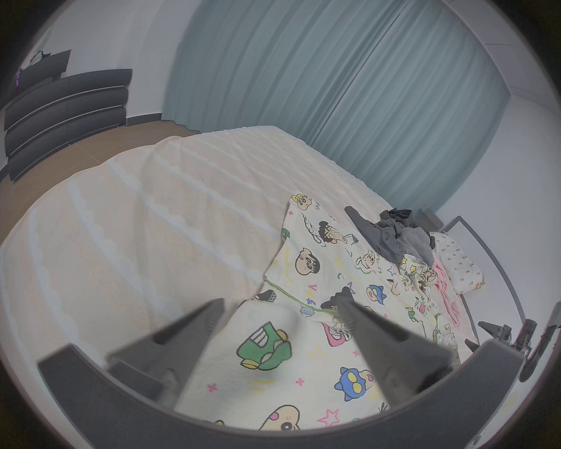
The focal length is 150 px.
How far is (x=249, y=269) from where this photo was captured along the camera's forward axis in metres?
0.16

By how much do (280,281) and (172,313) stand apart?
11.1 cm

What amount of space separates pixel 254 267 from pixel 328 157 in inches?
53.94

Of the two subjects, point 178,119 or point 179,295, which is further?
point 178,119

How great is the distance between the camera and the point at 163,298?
0.325 ft

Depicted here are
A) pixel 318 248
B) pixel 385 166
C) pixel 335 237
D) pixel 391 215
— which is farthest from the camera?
pixel 385 166

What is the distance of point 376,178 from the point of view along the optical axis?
129.3 centimetres

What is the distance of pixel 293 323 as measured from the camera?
120 millimetres

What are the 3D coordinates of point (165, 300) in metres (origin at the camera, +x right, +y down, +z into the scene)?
(-0.095, 0.064, 0.099)

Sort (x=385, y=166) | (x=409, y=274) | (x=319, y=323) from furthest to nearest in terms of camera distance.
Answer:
(x=385, y=166) > (x=409, y=274) > (x=319, y=323)

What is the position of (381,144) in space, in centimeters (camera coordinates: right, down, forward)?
(91.5, -71.7, 109.9)

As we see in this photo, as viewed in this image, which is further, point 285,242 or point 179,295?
point 285,242

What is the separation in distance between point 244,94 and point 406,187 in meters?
1.83

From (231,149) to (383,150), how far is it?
1397 millimetres

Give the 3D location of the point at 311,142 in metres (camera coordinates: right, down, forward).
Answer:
(0.280, -0.718, 1.223)

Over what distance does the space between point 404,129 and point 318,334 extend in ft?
5.46

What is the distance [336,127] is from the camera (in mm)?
1101

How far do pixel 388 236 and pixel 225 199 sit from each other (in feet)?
1.34

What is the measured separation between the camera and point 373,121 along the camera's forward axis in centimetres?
100.1

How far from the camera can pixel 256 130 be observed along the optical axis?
0.66 m

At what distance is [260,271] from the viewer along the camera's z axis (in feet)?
0.54

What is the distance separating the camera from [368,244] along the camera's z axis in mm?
336
